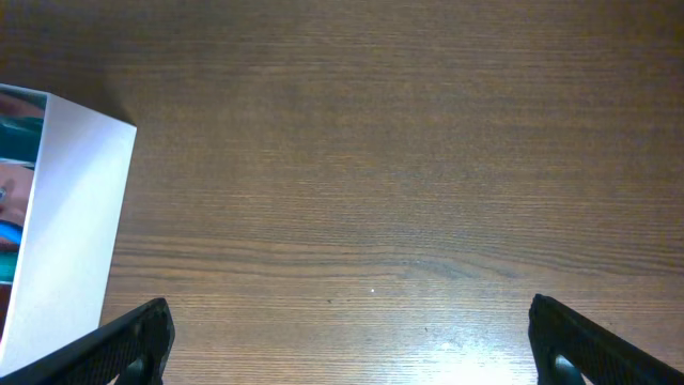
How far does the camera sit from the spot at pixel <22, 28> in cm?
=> Approximately 30.1 centimeters
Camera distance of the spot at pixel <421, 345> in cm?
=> Approximately 29.7 centimeters
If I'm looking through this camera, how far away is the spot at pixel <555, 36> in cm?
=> Approximately 31.0 centimeters
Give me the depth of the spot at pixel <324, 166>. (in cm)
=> Approximately 30.1 centimeters
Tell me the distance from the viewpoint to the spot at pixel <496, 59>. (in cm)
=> Approximately 30.8 centimeters
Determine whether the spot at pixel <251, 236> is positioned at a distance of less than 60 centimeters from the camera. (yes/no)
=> Yes
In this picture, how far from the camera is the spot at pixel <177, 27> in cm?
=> Approximately 30.4 centimeters
